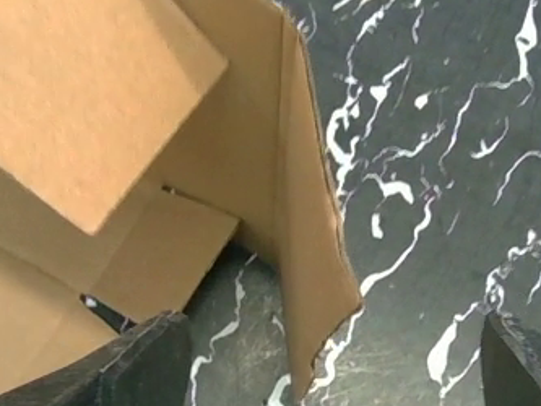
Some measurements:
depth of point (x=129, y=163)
About 6.3 inches.

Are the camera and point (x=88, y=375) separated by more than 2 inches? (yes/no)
Yes.

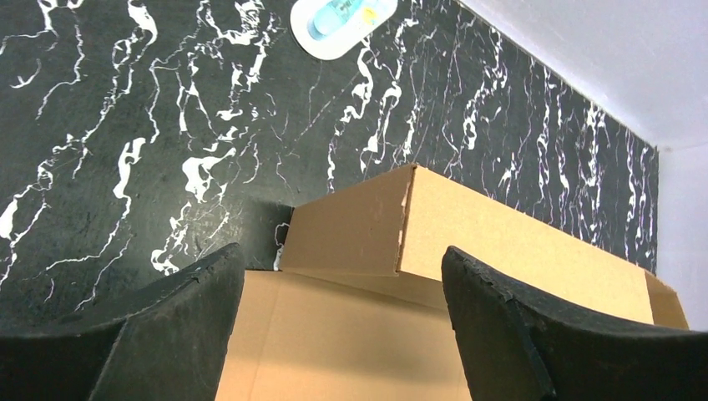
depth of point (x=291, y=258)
About 12.4 inches.

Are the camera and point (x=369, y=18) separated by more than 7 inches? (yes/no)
Yes.

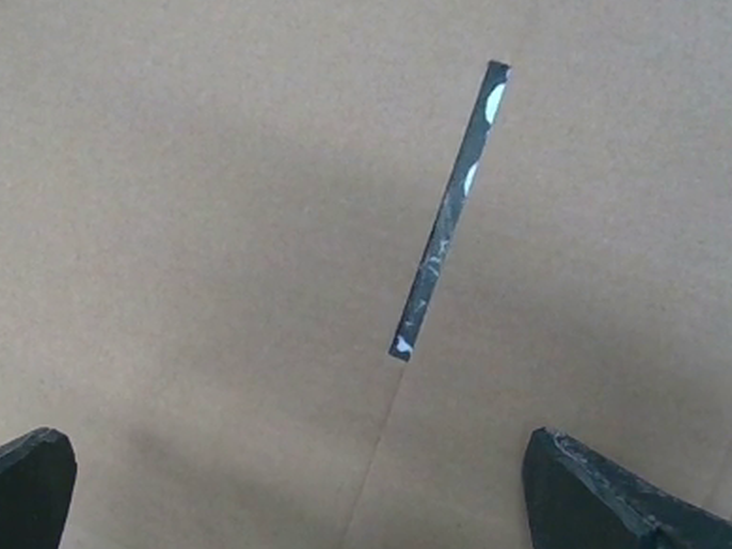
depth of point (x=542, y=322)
About 6.0 inches.

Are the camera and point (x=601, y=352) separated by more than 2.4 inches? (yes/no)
Yes.

